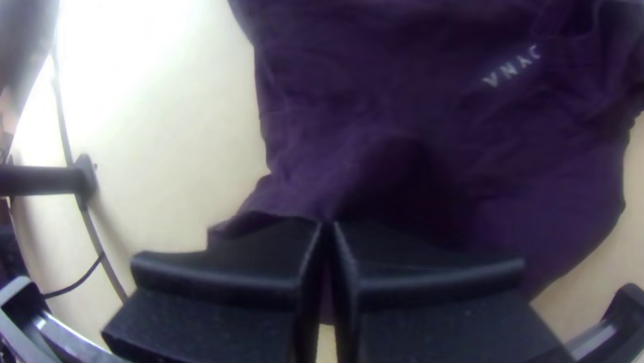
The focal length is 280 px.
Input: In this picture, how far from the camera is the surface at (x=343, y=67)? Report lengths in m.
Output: 0.150 meters
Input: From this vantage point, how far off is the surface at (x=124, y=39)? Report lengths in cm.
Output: 20.5 centimeters
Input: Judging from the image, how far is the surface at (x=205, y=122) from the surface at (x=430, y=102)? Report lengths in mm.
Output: 154 millimeters
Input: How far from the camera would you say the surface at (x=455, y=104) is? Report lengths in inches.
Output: 5.6 inches
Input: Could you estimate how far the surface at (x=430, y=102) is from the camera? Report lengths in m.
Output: 0.144 meters
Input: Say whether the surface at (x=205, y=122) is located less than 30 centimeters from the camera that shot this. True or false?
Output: true
